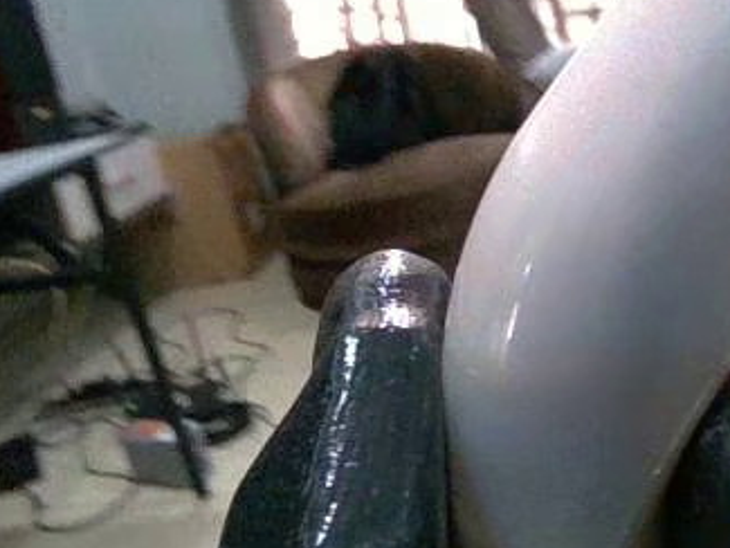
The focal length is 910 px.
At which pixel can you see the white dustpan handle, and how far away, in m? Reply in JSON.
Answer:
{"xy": [708, 99], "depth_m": 0.056}

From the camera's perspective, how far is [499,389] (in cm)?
6.6

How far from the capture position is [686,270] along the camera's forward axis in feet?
0.192

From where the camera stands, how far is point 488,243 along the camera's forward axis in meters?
0.069

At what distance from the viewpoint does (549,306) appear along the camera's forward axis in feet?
0.205

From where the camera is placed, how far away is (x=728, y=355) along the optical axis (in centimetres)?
6.2

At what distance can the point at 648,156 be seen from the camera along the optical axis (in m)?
0.058

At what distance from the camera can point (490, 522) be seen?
7.0 cm

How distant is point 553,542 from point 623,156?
0.030 meters

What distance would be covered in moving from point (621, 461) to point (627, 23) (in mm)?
31

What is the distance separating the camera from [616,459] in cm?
6.5

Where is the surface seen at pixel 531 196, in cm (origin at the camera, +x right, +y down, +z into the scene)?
(1.2, -0.6, 6.5)

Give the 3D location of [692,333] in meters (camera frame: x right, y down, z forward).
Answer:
(0.022, 0.004, 0.060)

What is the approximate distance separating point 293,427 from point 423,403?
1.0cm
